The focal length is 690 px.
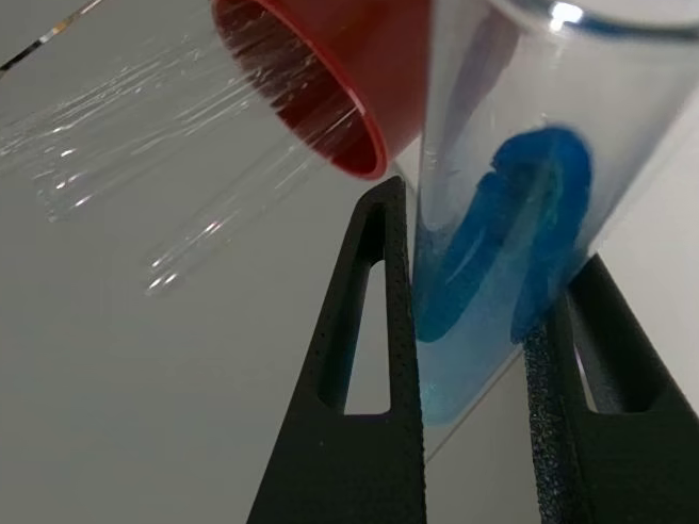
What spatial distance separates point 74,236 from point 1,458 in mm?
136

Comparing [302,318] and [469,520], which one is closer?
[302,318]

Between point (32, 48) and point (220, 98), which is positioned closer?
point (32, 48)

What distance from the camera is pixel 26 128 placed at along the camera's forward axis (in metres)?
0.377

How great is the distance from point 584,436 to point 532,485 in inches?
24.24

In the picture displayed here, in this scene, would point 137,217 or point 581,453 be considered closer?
point 581,453

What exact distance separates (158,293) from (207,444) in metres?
0.113

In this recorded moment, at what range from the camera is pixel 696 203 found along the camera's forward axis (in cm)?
26.4

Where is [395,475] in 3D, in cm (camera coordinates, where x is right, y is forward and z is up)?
(0.5, 7.7, -2.3)

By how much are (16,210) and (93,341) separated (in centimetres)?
8.8

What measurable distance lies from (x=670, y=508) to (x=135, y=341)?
401 mm

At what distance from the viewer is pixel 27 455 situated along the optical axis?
0.424 metres

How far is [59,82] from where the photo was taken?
0.377 meters

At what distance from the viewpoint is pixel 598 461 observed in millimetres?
74

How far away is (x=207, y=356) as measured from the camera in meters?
0.458

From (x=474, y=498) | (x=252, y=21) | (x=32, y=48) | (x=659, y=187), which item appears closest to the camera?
(x=252, y=21)

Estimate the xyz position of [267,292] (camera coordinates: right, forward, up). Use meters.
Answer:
(-0.053, 0.465, -0.020)

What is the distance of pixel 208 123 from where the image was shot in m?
0.416

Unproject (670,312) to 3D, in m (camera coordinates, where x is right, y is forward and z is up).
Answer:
(0.167, 0.346, -0.026)

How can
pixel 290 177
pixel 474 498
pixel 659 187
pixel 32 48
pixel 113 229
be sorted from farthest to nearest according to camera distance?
pixel 474 498 > pixel 290 177 > pixel 113 229 > pixel 32 48 > pixel 659 187

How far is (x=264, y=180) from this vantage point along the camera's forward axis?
1.451 feet

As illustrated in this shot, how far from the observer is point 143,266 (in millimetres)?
424

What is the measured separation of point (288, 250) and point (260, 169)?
0.059 metres
